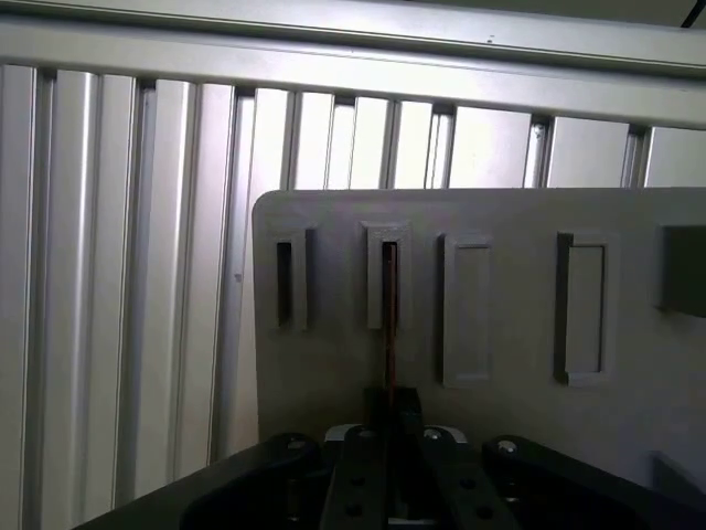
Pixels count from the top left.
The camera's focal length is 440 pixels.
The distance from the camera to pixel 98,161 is 17.4 cm.
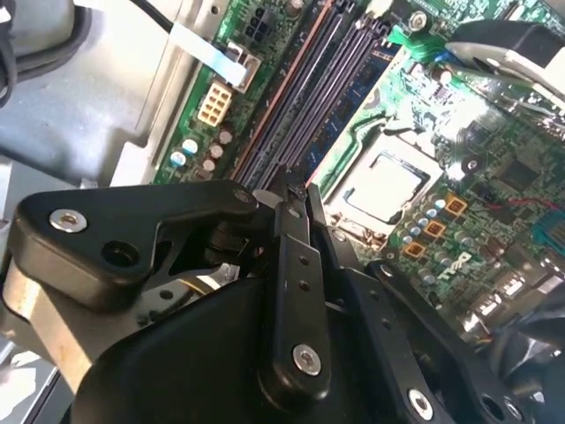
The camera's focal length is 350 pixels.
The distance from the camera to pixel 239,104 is 17.3 cm.
